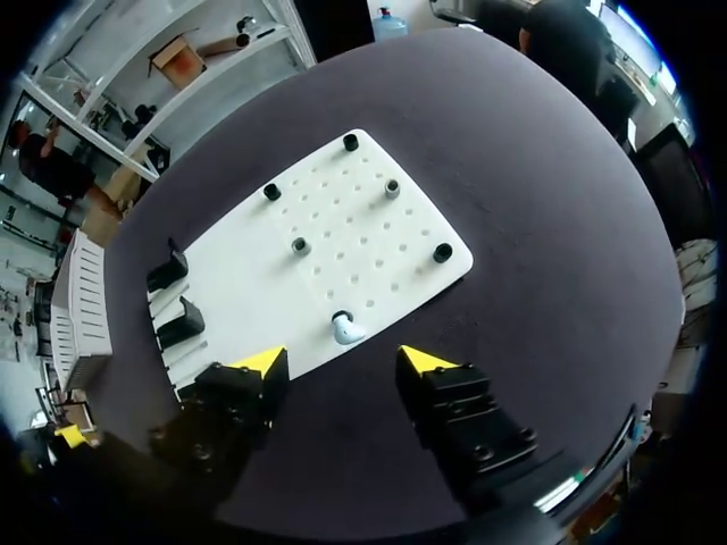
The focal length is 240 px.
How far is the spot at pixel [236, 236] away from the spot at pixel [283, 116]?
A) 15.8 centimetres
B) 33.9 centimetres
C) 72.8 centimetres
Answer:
A
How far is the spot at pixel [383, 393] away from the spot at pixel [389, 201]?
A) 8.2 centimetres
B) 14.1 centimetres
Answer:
B
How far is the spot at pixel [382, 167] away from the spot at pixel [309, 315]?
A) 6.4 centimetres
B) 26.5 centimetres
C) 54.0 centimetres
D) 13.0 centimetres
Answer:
D
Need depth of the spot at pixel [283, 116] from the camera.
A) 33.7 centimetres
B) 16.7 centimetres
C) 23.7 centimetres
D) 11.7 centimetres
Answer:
C
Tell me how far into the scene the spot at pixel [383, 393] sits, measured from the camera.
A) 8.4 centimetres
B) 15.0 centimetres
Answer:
B
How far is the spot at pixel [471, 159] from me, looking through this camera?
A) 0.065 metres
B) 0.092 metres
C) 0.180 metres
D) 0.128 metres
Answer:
C
